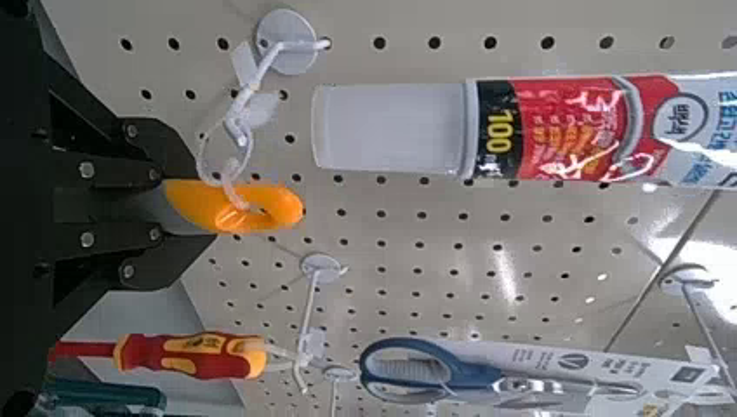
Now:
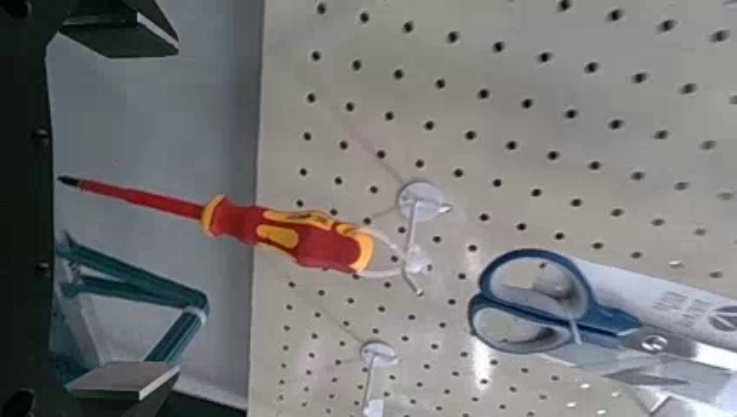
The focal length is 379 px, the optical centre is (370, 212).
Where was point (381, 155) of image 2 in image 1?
[272, 239]
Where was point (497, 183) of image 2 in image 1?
[383, 243]
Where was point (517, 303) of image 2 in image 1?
[395, 378]
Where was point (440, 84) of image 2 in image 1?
[299, 176]
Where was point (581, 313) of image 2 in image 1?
[448, 378]
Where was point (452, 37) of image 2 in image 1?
[292, 138]
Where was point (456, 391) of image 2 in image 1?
hidden
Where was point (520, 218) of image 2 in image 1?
[414, 265]
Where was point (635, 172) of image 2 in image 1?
[502, 215]
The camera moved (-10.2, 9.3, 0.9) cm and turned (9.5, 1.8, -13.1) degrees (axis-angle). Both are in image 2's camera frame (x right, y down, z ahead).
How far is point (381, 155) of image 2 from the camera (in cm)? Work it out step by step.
Same point in image 1: (272, 239)
Lens distortion: small
Without the rotation = (272, 239) rotated by (-9.5, -1.8, 13.1) degrees = (246, 278)
Parallax in x = 246 − 381 = -135 px
Pixels from centre = 246 − 370 = -124 px
Depth = (focal length × move right − pixels from centre × move ahead) / parallax = (379 × (-10.2) − (-124) × 0.9) / (-135) = (-3865.8 − (-111.6)) / (-135) = -3754.2 / (-135) = 27.8 cm
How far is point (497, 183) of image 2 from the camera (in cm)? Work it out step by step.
Same point in image 1: (383, 243)
Lens distortion: small
Without the rotation = (383, 243) rotated by (-9.5, -1.8, 13.1) degrees = (356, 308)
Parallax in x = 356 − 497 = -141 px
Pixels from centre = 356 − 370 = -14 px
Depth = (focal length × move right − pixels from centre × move ahead) / parallax = (379 × (-10.2) − (-14) × 0.9) / (-141) = (-3865.8 − (-12.6)) / (-141) = -3853.2 / (-141) = 27.3 cm
